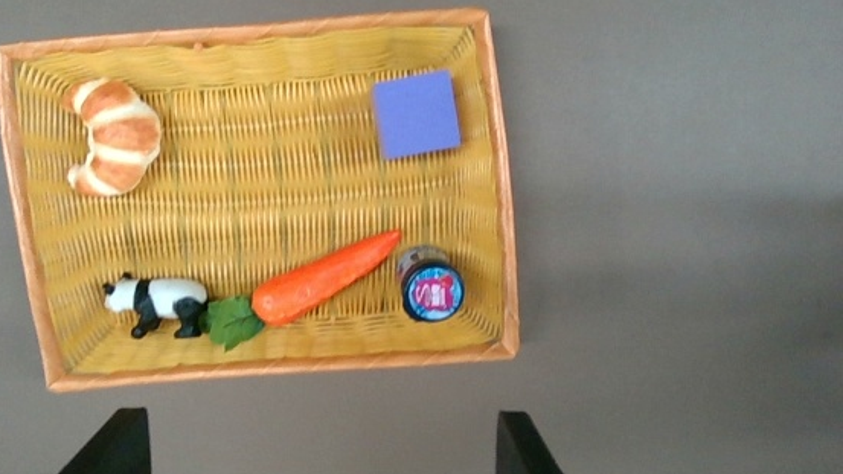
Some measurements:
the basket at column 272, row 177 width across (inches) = 10.9
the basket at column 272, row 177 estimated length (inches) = 15.5
